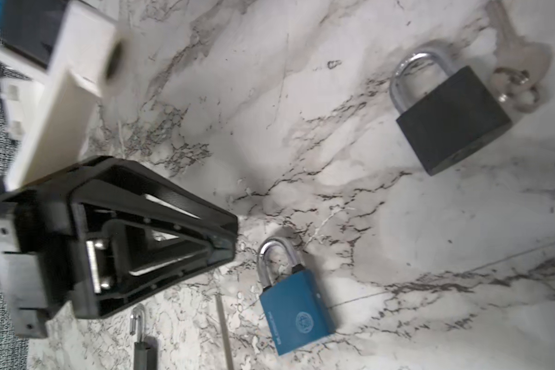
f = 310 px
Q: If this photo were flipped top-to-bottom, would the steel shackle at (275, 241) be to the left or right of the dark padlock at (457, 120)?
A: left
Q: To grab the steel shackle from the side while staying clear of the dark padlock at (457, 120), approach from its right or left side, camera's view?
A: left
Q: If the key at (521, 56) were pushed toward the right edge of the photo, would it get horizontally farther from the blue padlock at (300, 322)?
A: yes
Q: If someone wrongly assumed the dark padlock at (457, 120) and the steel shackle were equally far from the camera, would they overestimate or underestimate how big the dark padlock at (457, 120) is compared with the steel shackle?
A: overestimate
